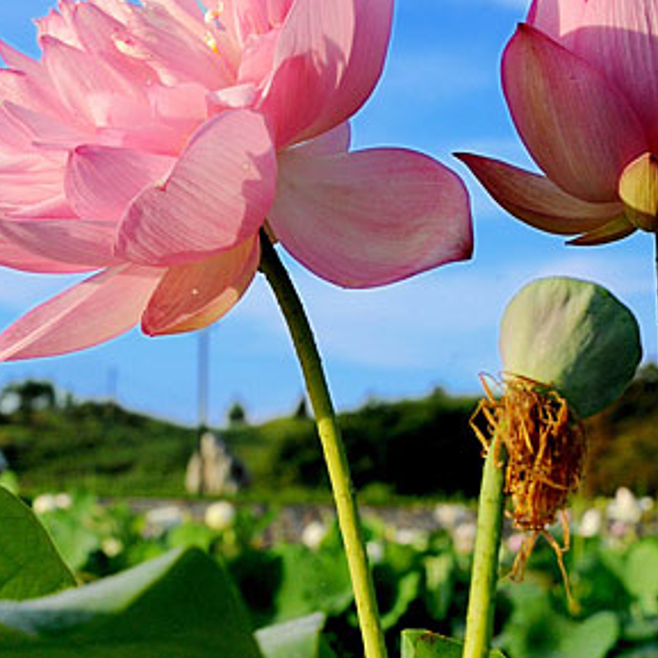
Relative to the camera, the lotus seed pod at <572, 342> sits at a depth of 0.744 metres.
The distance from the camera to the spot at <586, 53> is 0.704 metres.
Going straight from the lotus seed pod at <572, 342> to the green flower stem at <347, 517> covers 0.123 metres.
The distance between the camera and the green flower stem at <347, 517> comes out to 0.676 metres.
From the viewpoint of this photo, the spot at <244, 7> is 0.701 metres away.
